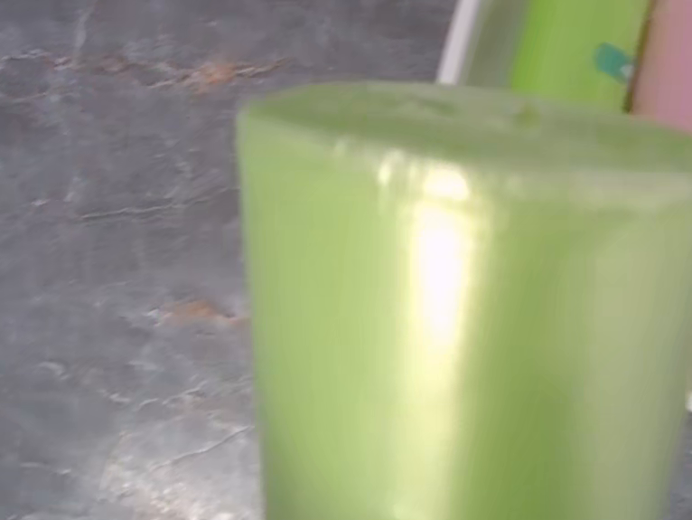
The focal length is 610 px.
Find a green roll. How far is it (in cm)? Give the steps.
Position in the image: (590, 0)
Endpoints: (525, 13), (639, 41)
Size in pixels = √((639 - 525)² + (41 - 13)²) = 117 px
Real size ≈ 4.5 cm
Distance from the camera = focal length · real size / size in pixels = 610 · 4.5 / 117 = 23.5 cm
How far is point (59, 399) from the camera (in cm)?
26.9
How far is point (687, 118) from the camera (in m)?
0.232
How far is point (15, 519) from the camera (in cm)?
26.8
